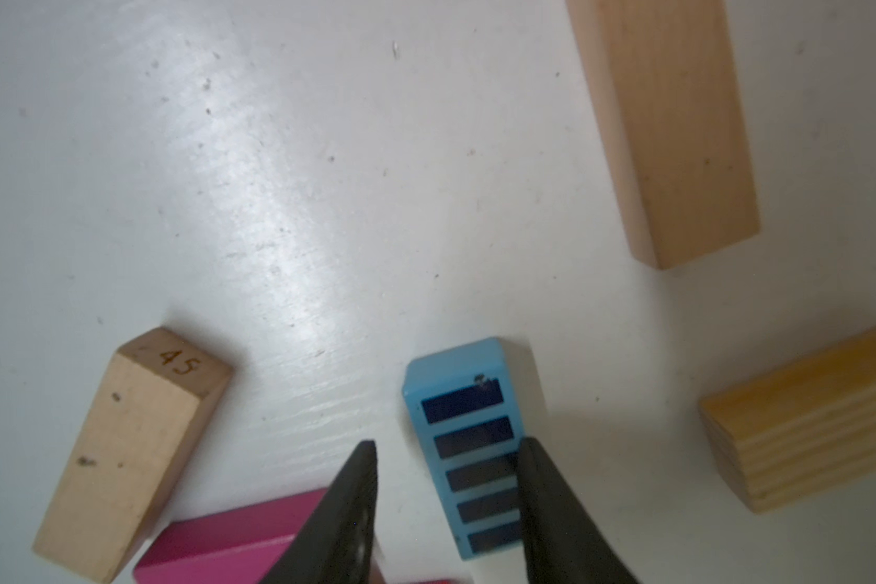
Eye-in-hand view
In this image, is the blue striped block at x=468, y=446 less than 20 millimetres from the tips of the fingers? Yep
